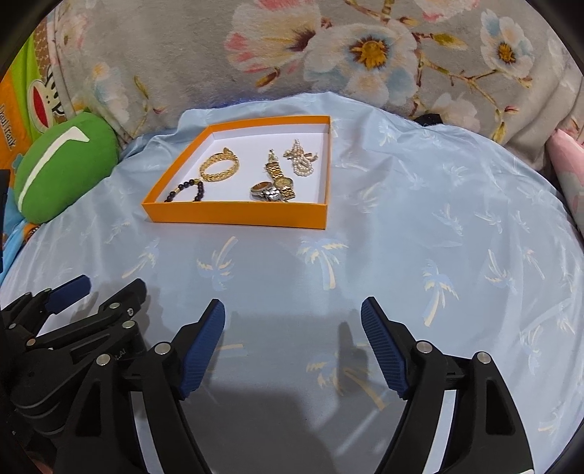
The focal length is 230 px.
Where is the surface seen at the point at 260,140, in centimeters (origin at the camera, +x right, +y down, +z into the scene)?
(-5.2, -16.5, 32.7)

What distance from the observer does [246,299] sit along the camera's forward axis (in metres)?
0.158

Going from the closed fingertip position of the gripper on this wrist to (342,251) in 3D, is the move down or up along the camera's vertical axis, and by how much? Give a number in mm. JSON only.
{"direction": "up", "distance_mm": 32}

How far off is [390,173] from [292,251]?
0.523 ft

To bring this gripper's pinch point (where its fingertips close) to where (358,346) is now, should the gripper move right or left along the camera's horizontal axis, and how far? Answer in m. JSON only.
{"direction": "right", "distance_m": 0.040}

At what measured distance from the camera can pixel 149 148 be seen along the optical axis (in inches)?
15.56

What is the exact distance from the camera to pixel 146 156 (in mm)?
371

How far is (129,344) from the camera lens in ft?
0.258

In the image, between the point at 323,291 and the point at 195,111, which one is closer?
the point at 323,291

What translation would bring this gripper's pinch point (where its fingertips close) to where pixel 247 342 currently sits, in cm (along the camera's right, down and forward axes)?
(-3.1, 2.6, 0.5)

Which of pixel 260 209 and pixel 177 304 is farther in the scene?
pixel 260 209

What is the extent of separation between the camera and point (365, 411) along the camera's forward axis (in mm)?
97

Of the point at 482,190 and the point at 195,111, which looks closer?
the point at 482,190

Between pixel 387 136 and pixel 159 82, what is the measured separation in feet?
1.518

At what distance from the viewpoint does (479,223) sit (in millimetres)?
200

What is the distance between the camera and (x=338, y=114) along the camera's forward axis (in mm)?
325

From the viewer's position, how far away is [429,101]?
32.9 cm

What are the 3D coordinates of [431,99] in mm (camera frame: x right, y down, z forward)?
(282, -297, 325)

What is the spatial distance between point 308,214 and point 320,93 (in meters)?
0.292

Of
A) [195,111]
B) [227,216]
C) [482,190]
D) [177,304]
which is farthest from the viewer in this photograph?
[195,111]

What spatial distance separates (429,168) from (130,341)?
364 mm

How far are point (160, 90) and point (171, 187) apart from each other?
293 mm

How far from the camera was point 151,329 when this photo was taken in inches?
5.43

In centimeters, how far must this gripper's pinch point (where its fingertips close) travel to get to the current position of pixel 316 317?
2.4

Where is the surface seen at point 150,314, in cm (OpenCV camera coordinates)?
(-11.3, 5.5, 14.7)

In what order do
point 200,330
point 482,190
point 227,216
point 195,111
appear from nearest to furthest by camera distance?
point 200,330
point 227,216
point 482,190
point 195,111

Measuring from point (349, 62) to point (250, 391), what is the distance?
1.531 feet
